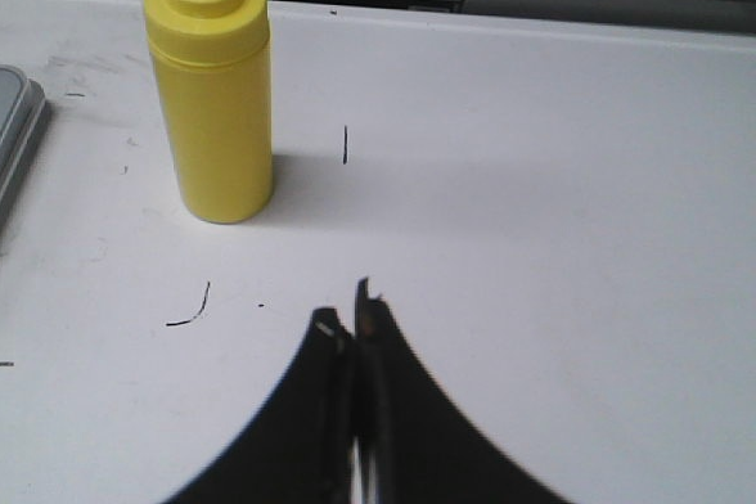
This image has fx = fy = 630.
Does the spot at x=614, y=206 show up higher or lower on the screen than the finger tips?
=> The spot at x=614, y=206 is higher in the frame.
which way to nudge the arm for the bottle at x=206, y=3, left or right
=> Hmm, left.
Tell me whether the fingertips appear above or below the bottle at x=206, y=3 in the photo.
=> The fingertips appear below the bottle at x=206, y=3 in the photo.
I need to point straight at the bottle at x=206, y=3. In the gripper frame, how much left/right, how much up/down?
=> Move 6.7 centimetres to the left and 4.5 centimetres up.
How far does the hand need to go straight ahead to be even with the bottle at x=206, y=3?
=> 20.6 centimetres.
